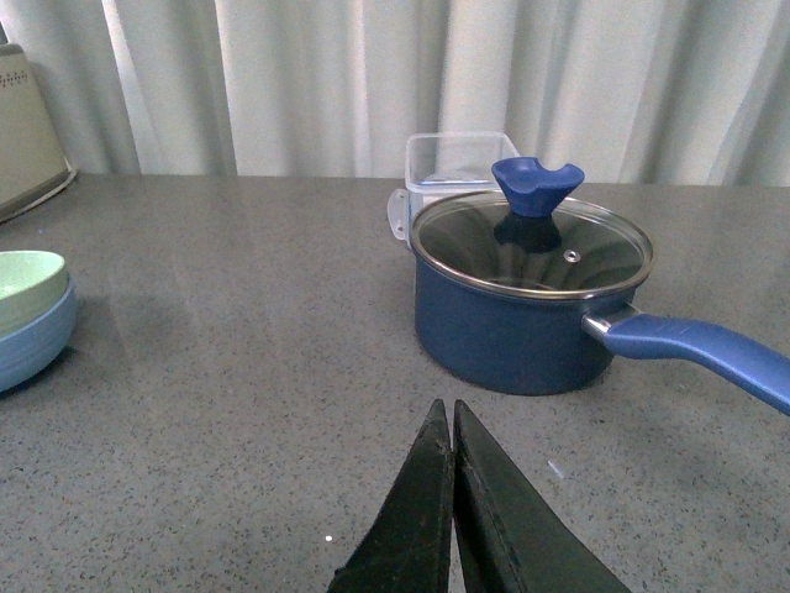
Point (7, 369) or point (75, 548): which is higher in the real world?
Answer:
Point (7, 369)
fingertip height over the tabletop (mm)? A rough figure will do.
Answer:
About 170 mm
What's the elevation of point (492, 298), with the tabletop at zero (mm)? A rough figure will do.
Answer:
About 82 mm
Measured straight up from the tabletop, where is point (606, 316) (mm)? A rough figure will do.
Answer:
About 73 mm
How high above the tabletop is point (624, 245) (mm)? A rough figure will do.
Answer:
About 93 mm
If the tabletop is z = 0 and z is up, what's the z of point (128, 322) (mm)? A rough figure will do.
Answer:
About 0 mm
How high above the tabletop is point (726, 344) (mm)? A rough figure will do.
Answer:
About 97 mm
